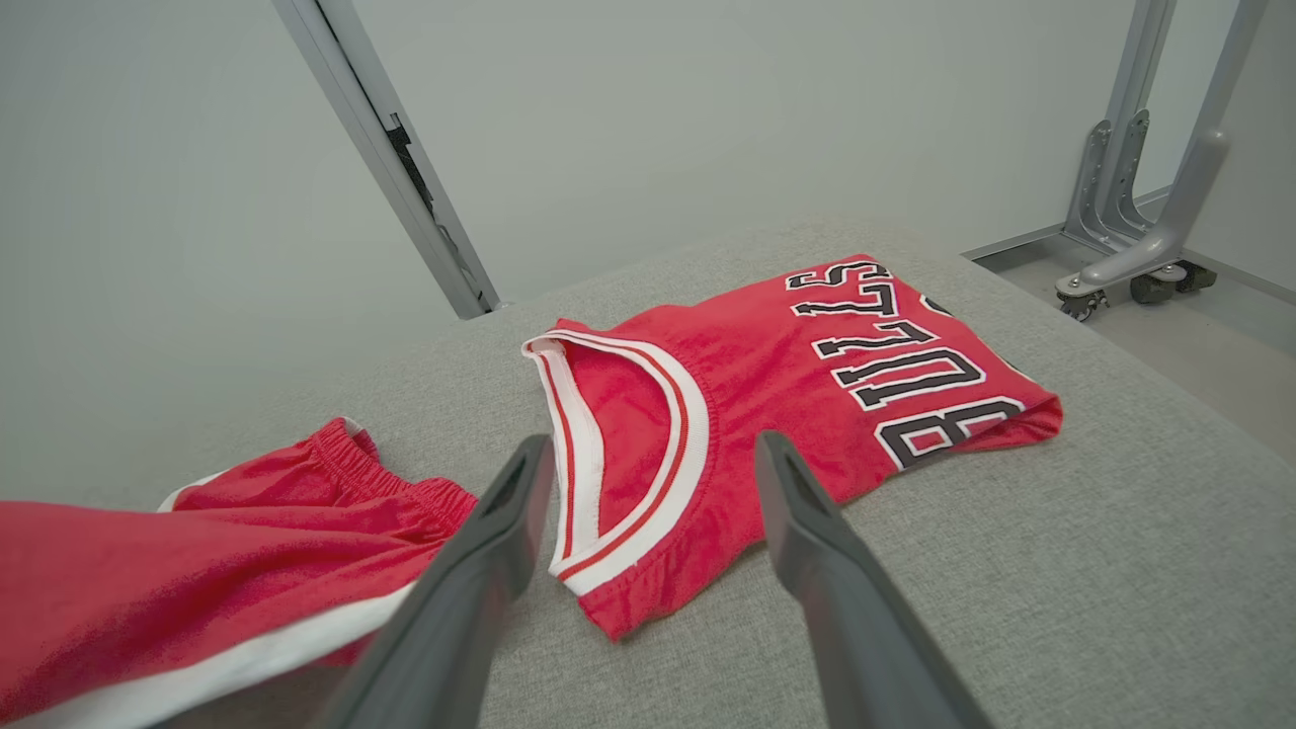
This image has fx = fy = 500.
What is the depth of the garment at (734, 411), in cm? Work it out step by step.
True size: about 21.5 cm
Edges: (560, 492), (948, 312)
Size in the image = sqrt((948 - 560)^2 + (492 - 312)^2) = 428 px
Depth = focal length * true size / size in the image = 500 * 21.5 / 428 = 25.1 cm
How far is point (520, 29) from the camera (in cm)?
54.9
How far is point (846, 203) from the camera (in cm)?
75.2
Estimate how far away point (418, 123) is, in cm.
58.3
